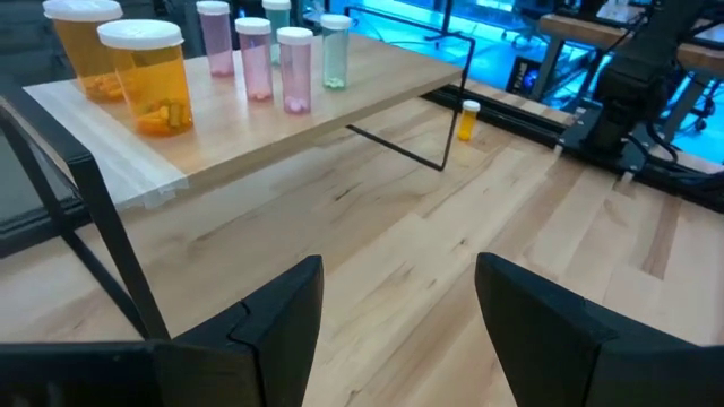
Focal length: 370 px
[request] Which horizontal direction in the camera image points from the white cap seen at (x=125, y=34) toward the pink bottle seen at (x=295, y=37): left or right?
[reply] right
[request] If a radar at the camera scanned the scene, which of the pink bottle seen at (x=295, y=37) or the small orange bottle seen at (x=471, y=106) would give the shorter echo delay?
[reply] the pink bottle
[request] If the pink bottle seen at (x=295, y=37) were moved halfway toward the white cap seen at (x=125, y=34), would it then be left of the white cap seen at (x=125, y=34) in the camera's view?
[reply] no
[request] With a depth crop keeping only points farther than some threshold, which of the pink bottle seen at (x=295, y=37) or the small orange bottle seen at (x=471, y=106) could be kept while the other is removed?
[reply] the small orange bottle
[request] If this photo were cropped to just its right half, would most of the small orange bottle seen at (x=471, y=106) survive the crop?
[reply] yes
